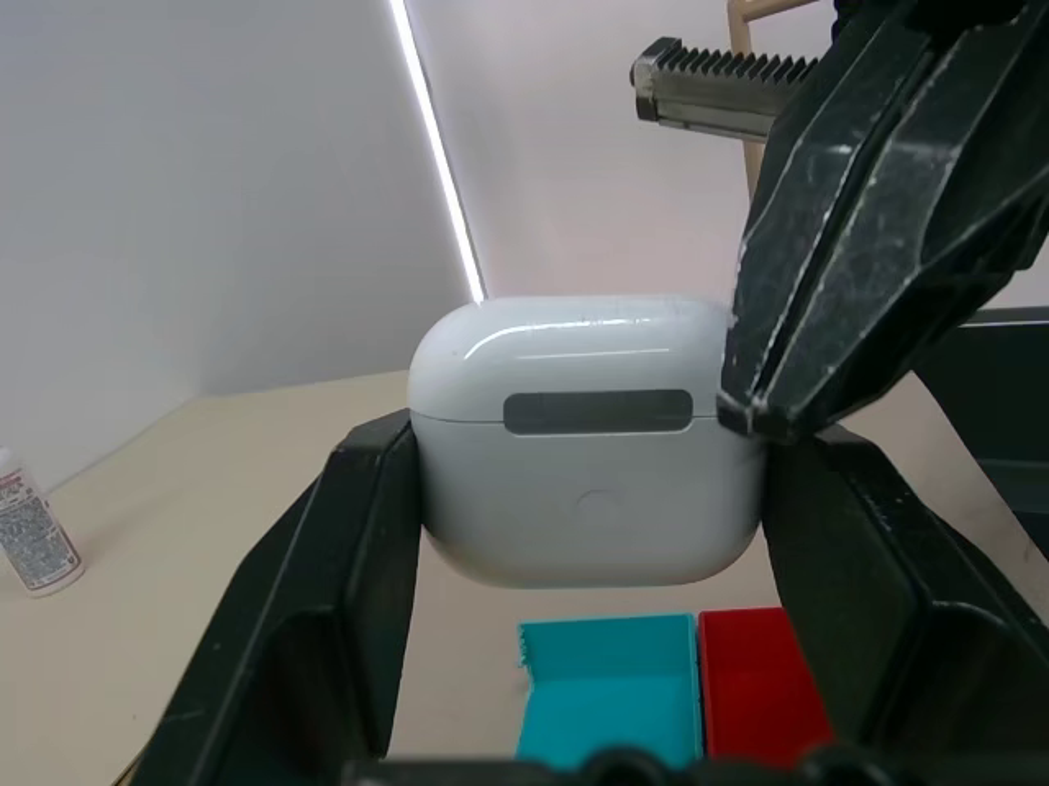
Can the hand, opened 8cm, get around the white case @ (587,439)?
Yes.
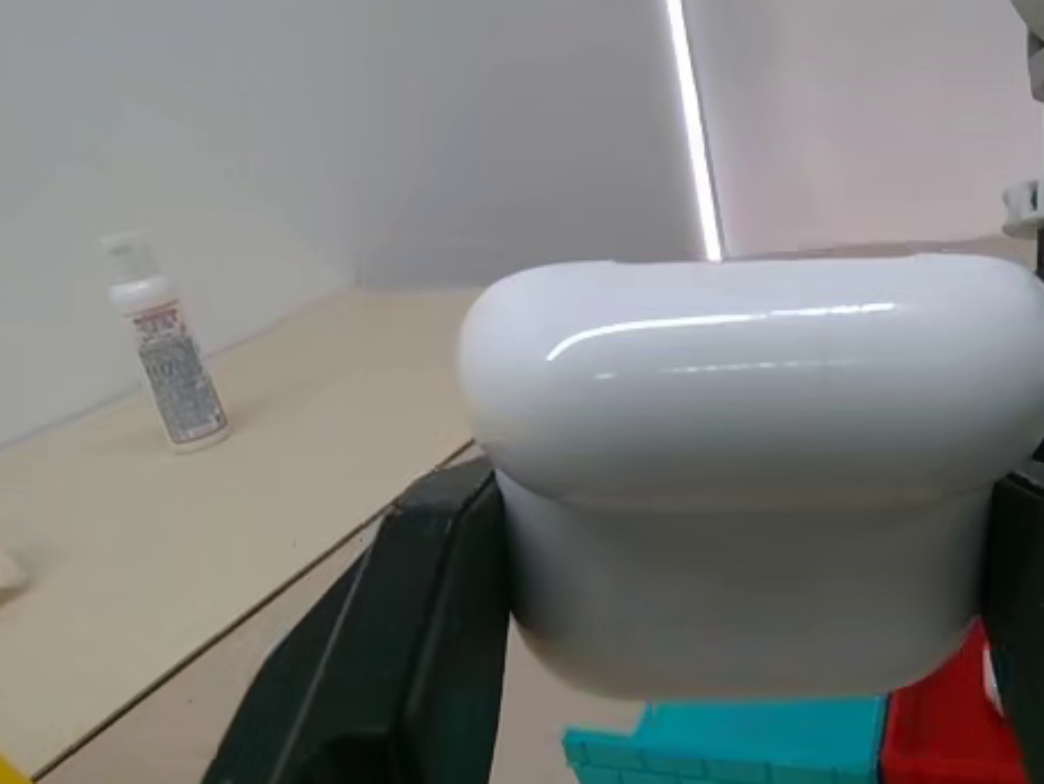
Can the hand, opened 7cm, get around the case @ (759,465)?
Yes.
